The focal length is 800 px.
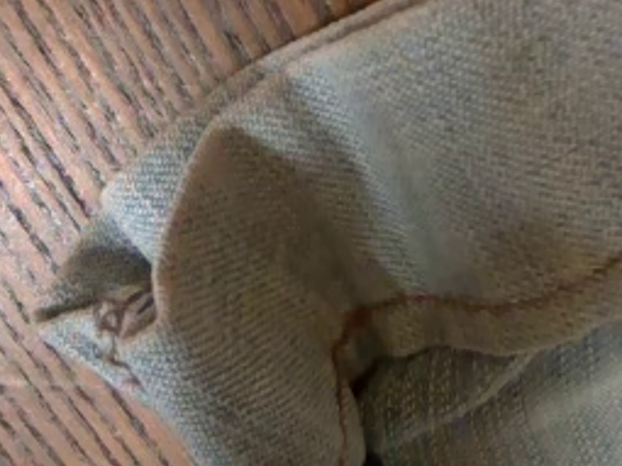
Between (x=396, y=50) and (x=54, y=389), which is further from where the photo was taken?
(x=54, y=389)

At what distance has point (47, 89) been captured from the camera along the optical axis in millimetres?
86

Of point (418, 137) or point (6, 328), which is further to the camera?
point (6, 328)

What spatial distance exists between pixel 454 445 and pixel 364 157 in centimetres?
3.7

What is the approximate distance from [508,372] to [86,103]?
0.179 feet

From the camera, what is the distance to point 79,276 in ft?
0.304

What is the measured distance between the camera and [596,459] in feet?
0.302

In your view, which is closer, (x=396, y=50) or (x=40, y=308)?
(x=396, y=50)

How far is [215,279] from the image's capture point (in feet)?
0.264

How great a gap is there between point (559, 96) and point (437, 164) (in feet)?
0.044

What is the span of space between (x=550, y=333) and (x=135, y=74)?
5.2 cm

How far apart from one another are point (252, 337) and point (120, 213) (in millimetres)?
21

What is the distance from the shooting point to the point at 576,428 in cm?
9.0

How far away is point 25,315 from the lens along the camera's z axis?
3.81 inches

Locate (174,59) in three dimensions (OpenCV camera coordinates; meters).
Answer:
(-0.014, -0.018, 0.083)

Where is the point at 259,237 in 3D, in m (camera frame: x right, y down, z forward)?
(-0.005, 0.000, 0.082)

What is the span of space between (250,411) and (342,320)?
14 millimetres

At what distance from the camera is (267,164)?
0.081m

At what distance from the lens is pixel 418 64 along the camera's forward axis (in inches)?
2.95

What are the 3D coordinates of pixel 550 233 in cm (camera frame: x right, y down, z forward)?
(2.4, 0.0, 8.0)

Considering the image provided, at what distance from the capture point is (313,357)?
0.085 meters
